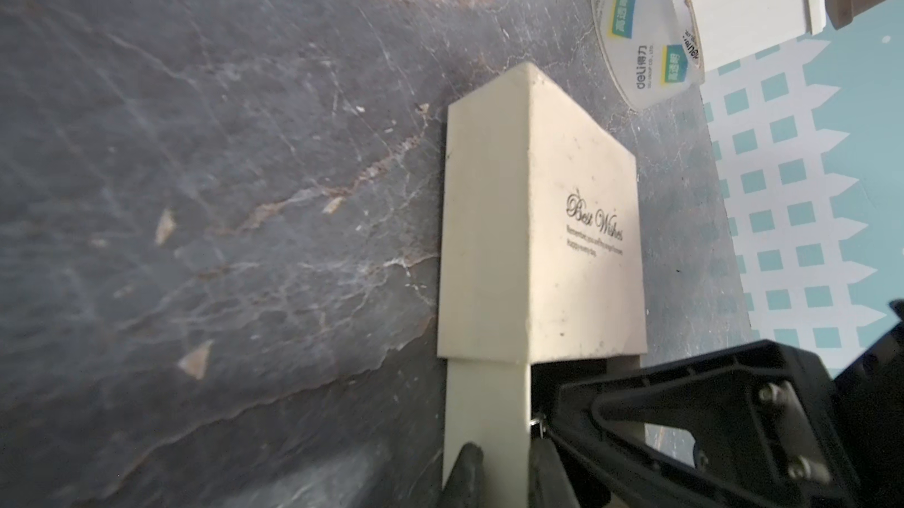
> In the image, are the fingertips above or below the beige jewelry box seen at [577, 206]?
below
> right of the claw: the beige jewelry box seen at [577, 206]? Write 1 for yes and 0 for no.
1
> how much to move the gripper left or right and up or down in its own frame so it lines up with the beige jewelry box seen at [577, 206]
2.4 centimetres to the right, then 4.5 centimetres up
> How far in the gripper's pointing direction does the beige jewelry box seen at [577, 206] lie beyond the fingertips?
5.5 centimetres
